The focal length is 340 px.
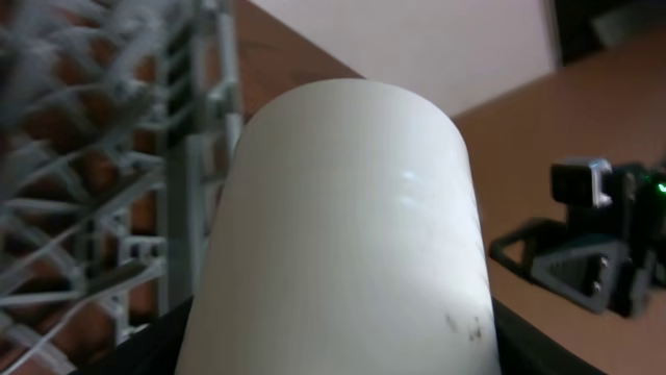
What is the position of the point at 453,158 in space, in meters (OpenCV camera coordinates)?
(0.029, -0.007, 0.085)

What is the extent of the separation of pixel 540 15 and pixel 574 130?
0.349 m

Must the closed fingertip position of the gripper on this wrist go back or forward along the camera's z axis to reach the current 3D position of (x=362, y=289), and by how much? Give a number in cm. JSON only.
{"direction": "back", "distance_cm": 3.6}

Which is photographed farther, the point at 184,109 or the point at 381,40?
the point at 381,40

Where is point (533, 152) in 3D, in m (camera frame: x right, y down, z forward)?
(0.547, -0.099, 0.932)

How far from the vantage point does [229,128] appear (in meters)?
0.238

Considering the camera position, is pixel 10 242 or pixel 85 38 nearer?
pixel 10 242

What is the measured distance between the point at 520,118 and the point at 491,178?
7.38 inches

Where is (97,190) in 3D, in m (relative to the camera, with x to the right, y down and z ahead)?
(-0.168, 0.001, 0.235)

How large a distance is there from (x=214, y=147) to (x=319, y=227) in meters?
0.210

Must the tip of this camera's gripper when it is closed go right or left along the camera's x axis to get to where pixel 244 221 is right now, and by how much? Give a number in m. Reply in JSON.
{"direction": "left", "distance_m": 0.018}

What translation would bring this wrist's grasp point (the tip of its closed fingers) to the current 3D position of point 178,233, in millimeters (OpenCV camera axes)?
(-116, 0, 154)

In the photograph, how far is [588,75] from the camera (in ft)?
2.880

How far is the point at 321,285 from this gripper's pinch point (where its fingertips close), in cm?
4.0

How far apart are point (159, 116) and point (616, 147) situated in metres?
1.011

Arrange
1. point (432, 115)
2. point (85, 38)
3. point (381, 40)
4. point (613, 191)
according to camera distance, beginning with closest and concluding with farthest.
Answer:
point (432, 115)
point (85, 38)
point (613, 191)
point (381, 40)

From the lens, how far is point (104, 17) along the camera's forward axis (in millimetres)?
281

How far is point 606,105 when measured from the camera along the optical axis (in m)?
0.851

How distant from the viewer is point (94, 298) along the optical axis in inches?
8.17

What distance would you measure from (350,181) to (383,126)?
0.017m

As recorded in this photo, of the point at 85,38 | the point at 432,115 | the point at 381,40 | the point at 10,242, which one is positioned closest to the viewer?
the point at 432,115

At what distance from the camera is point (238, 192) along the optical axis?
0.252 feet

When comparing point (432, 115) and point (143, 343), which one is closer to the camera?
point (143, 343)

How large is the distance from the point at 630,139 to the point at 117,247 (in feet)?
3.491

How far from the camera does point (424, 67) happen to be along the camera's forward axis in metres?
0.767

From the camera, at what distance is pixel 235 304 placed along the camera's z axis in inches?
2.41

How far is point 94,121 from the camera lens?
252 mm
